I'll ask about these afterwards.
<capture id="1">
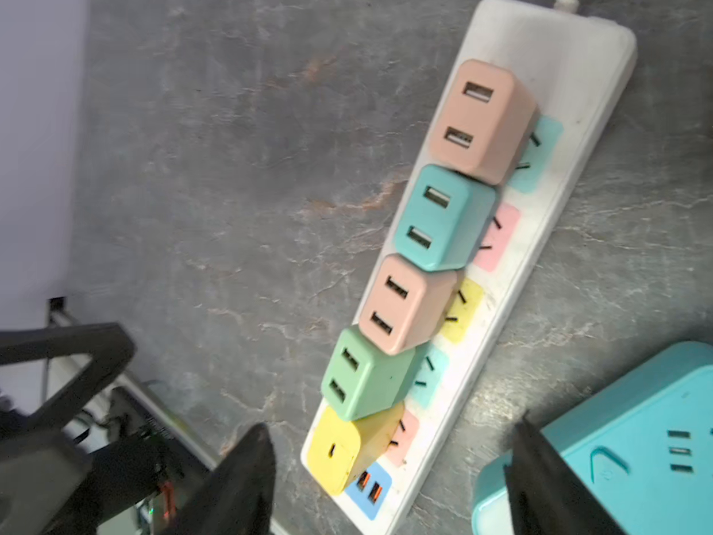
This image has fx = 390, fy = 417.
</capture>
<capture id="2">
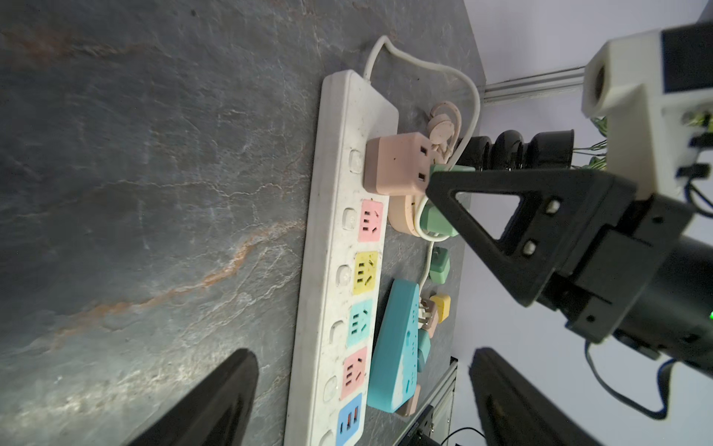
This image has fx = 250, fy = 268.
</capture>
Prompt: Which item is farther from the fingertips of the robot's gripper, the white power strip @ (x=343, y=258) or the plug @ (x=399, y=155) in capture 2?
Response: The plug.

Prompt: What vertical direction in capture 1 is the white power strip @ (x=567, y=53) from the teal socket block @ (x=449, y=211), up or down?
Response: Up.

